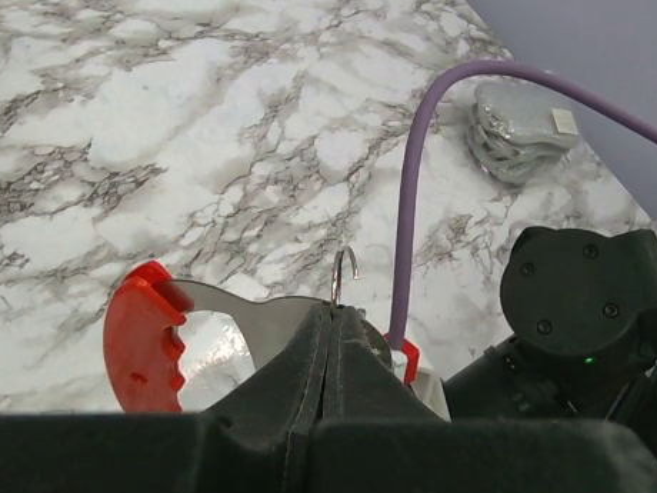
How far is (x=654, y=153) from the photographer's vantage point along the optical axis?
2.434 ft

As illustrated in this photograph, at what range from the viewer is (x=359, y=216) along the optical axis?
51.0 centimetres

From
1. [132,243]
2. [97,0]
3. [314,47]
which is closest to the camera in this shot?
[132,243]

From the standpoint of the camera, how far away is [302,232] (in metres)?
0.47

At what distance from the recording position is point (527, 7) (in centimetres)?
78.3

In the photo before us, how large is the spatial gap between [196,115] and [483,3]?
548 mm

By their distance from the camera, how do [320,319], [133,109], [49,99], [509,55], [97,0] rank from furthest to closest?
1. [509,55]
2. [97,0]
3. [133,109]
4. [49,99]
5. [320,319]

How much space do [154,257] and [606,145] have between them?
0.66m

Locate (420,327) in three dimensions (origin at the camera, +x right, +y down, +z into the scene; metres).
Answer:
(0.080, 0.070, 0.480)

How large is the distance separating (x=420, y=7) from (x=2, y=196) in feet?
1.84

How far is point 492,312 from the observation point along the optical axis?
0.53 metres

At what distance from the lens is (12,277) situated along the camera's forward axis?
14.21 inches

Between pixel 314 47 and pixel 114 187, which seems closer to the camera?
pixel 114 187

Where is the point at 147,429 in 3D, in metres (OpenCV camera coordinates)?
(-0.011, 0.011, 0.034)

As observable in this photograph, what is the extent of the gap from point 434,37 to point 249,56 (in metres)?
0.28

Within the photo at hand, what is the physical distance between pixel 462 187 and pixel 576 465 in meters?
0.58

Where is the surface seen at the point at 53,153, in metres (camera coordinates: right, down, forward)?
(-0.198, -0.067, 0.413)

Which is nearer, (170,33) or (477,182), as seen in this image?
(170,33)

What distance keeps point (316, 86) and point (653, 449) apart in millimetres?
484

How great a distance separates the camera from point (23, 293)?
0.36 meters

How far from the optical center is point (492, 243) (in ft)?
1.87

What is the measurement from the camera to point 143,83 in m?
0.48

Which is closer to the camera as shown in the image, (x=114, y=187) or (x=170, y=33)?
(x=114, y=187)
